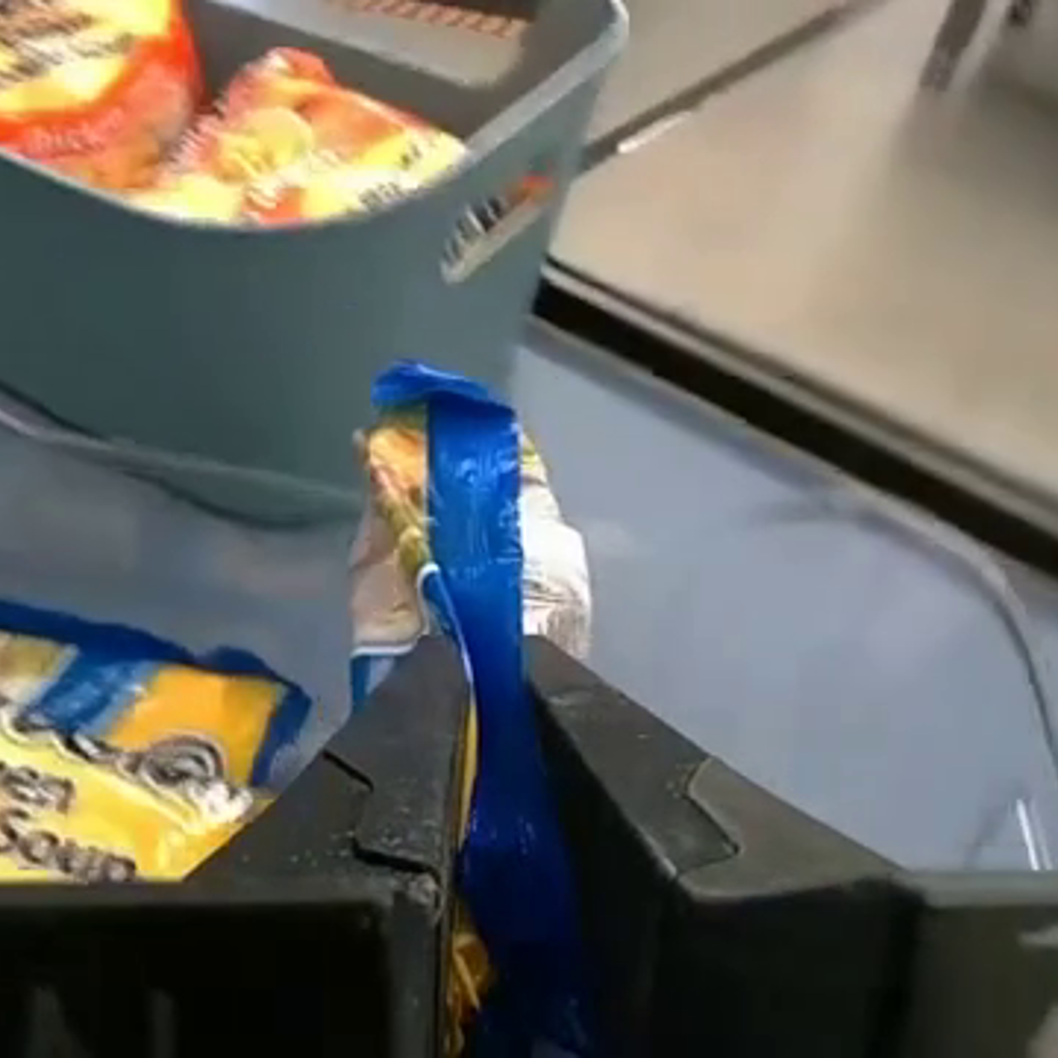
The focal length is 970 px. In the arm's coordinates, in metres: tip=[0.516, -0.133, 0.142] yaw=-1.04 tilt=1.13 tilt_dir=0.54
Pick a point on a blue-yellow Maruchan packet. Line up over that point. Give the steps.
Blue-yellow Maruchan packet: at (471, 589)
Spot straight below the gripper: (475, 1047)
Error right in the image ~ -0.005 m
Error up in the image ~ 0.010 m
Image right, in the arm's axes = (cos(yaw), sin(yaw)) = (cos(-1.04), sin(-1.04)) = (0.506, -0.862)
Image up, in the arm's axes = (-sin(yaw), cos(yaw)) = (0.862, 0.506)
Move = error right * image right + error up * image up = -0.005 * (0.506, -0.862) + 0.010 * (0.862, 0.506) = (0.006, 0.009) m
Goal = tip + move = (0.516, -0.133) + (0.006, 0.009) = (0.522, -0.124) m
Length of the move = sqrt(0.006**2 + 0.009**2) = 0.011 m
Lined up already (within 0.02 m)? 0.011 < 0.02, so yes
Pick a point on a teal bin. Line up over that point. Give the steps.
Teal bin: at (357, 265)
Spot straight below the gripper: (475, 1047)
Error right in the image ~ -0.025 m
Error up in the image ~ 0.132 m
Image right, in the arm's axes = (cos(yaw), sin(yaw)) = (cos(-1.04), sin(-1.04)) = (0.506, -0.862)
Image up, in the arm's axes = (-sin(yaw), cos(yaw)) = (0.862, 0.506)
Move = error right * image right + error up * image up = -0.025 * (0.506, -0.862) + 0.132 * (0.862, 0.506) = (0.101, 0.088) m
Goal = tip + move = (0.516, -0.133) + (0.101, 0.088) = (0.617, -0.045) m
Length of the move = sqrt(0.101**2 + 0.088**2) = 0.134 m
Lined up already (within 0.02 m)? 0.134 >= 0.02, so no
